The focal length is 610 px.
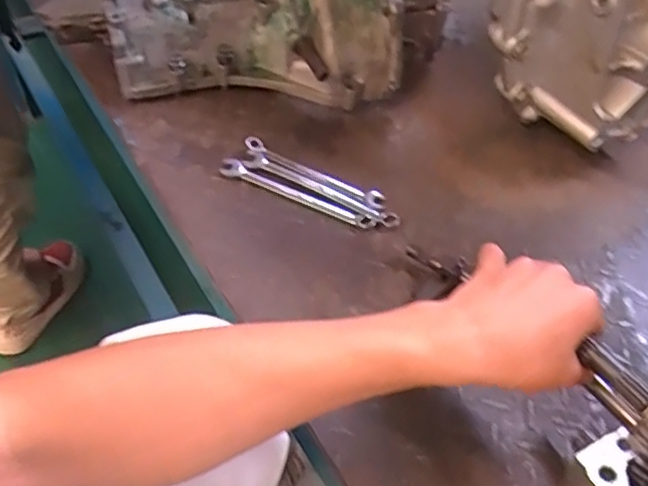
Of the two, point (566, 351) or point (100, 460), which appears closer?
point (100, 460)

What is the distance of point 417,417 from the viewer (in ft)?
1.475

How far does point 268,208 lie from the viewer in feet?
1.865

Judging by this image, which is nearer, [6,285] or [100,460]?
[100,460]

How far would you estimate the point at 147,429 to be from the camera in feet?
0.958

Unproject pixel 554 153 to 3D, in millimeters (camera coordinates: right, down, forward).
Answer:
(251, -98, 665)

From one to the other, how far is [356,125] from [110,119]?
0.266m

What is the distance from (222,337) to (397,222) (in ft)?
0.940

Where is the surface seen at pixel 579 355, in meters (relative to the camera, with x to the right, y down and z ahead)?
(0.164, 0.072, 0.392)

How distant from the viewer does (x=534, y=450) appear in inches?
17.72

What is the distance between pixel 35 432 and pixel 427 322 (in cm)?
20.9

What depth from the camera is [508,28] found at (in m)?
0.572

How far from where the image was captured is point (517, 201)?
0.615 metres

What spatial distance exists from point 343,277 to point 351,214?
0.069 m

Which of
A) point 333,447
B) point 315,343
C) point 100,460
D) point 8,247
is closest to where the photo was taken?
point 100,460

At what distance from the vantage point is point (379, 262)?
551 millimetres

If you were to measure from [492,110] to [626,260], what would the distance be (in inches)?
9.18

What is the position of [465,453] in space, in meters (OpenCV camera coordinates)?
(0.102, 0.152, 0.439)

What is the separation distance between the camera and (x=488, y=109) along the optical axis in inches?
28.00

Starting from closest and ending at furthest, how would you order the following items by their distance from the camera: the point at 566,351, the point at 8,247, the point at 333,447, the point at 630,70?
the point at 566,351
the point at 333,447
the point at 630,70
the point at 8,247

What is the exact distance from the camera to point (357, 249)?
555mm

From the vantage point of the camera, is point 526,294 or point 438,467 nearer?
point 526,294

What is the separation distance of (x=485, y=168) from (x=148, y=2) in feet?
1.291
